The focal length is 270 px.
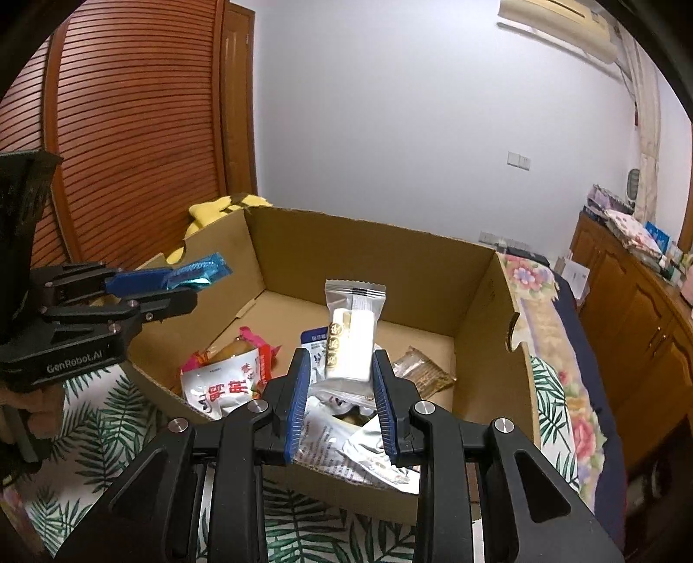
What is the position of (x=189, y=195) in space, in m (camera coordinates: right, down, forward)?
(-0.577, -0.349, 0.862)

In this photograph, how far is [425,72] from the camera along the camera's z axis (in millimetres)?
1229

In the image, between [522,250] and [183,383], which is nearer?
[183,383]

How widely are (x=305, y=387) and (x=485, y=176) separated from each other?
6.133 ft

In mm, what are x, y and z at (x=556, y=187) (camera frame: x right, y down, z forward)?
(1493, -689, 1291)

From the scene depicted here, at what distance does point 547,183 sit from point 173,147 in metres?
2.10

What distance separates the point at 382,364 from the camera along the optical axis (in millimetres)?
106

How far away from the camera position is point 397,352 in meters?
0.29

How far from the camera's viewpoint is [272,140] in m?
1.85

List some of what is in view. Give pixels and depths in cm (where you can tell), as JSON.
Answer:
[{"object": "louvred doors", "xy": [130, 143]}, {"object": "white wrapper", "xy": [352, 334], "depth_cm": 12.9}]

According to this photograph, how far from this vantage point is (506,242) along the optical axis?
167.2 centimetres

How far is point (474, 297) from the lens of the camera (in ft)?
0.87

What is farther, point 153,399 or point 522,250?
point 522,250

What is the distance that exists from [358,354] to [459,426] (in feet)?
0.20

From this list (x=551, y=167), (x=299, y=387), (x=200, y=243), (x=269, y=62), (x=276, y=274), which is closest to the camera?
(x=299, y=387)

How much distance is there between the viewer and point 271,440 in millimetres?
68

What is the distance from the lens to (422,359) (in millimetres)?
254

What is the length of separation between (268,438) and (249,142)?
2205mm
